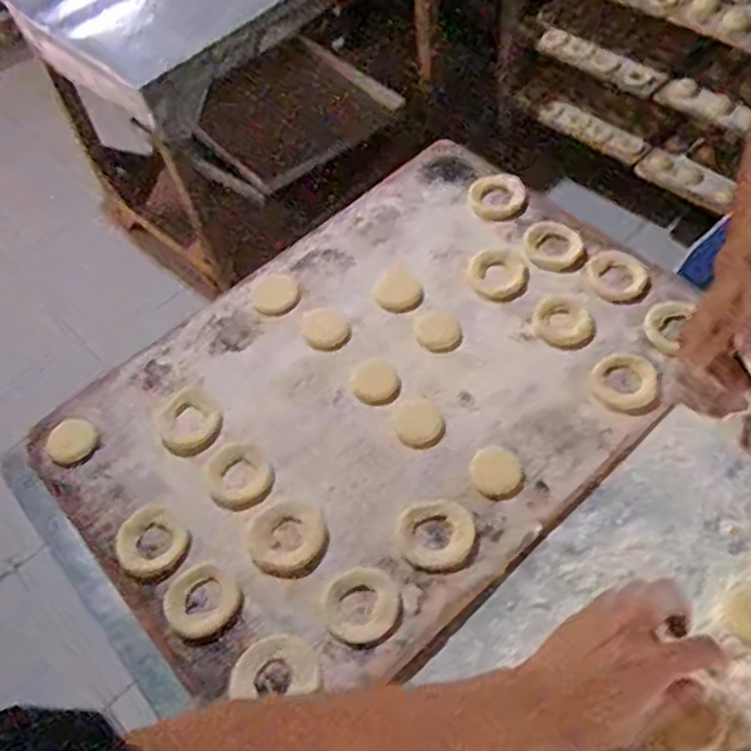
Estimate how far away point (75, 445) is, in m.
0.72
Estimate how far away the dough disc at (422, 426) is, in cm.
69.0
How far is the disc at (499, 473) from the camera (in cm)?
65.8
